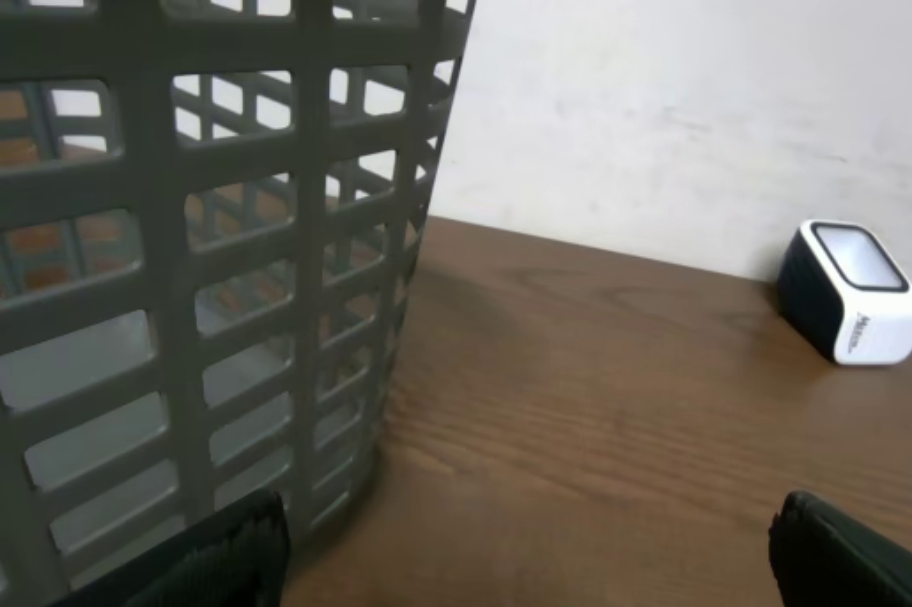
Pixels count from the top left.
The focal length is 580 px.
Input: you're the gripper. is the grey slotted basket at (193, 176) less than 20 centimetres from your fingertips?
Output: Yes.
